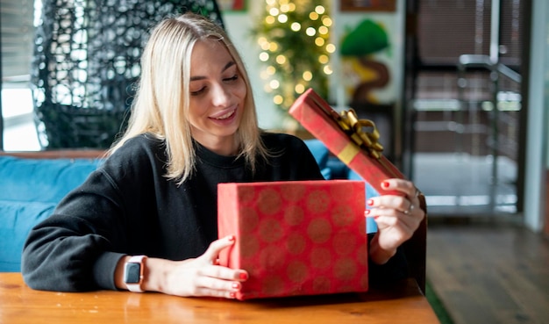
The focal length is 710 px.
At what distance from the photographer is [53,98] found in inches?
94.4

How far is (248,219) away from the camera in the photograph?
1062mm

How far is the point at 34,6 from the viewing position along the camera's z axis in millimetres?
2715

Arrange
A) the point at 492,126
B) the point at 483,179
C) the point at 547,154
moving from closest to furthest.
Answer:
the point at 547,154, the point at 492,126, the point at 483,179

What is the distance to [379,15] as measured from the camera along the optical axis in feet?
17.8

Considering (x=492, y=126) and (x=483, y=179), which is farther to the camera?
(x=483, y=179)

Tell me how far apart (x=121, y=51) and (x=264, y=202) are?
1443mm

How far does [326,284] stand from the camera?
3.70 feet

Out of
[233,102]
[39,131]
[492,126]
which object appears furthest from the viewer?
[492,126]

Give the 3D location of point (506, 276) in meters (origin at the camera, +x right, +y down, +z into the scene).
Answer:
(1.19, 0.58, 3.64)

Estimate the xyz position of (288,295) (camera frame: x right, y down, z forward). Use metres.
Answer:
(0.02, 0.21, 1.11)

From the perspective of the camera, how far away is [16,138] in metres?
4.01

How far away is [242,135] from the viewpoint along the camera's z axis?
5.02ft

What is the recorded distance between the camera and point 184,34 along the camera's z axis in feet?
4.62

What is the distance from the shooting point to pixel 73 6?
236cm

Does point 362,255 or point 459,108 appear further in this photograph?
point 459,108

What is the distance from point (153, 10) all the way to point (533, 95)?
3137 millimetres

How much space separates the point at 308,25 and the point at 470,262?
2.76 metres

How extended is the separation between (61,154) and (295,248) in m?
1.34

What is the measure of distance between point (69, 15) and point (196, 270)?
59.0 inches

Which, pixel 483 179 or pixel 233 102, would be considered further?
pixel 483 179

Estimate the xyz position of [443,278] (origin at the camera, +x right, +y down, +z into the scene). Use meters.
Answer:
(0.86, 0.59, 3.62)

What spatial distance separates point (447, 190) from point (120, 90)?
4.12 meters
